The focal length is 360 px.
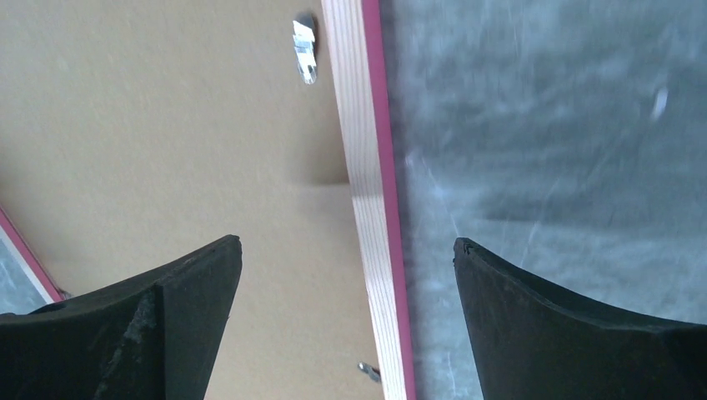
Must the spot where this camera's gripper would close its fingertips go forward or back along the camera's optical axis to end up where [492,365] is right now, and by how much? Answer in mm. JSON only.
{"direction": "back", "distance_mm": 44}

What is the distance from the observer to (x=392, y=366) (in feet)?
0.680

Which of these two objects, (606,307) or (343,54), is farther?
(343,54)

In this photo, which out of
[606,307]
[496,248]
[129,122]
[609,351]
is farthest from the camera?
[129,122]

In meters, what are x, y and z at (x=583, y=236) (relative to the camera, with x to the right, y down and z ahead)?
(0.094, 0.016, 0.151)

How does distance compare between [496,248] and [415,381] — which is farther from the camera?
[415,381]

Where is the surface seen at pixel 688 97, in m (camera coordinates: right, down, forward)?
(0.107, -0.033, 0.117)

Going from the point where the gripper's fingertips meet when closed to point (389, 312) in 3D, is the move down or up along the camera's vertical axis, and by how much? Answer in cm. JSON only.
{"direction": "down", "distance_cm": 4.0}

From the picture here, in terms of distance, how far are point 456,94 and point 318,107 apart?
56mm

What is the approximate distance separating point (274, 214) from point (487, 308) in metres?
0.118

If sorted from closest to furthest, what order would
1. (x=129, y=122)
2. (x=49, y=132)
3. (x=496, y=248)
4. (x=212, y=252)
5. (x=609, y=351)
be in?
(x=609, y=351) < (x=212, y=252) < (x=496, y=248) < (x=129, y=122) < (x=49, y=132)

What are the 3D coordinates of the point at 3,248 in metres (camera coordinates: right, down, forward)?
(-0.343, 0.049, 0.345)

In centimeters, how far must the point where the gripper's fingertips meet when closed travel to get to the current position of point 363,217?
1.8

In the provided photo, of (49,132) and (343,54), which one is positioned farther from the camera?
(49,132)

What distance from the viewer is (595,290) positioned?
16.1 cm

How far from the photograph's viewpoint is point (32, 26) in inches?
7.26

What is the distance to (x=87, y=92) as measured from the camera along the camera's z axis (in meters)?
0.193

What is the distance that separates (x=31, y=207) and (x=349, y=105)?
29.0 centimetres

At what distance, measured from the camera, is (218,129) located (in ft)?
0.573

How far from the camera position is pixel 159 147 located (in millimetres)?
194

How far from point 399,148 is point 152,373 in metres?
0.118

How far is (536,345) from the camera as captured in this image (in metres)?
0.078

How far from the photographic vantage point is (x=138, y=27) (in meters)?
0.162

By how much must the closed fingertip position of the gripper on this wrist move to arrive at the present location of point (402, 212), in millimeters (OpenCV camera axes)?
(26, -12, 26)

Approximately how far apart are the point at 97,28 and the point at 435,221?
0.185m

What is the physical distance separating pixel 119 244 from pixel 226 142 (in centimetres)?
14.4

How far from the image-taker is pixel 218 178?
190mm
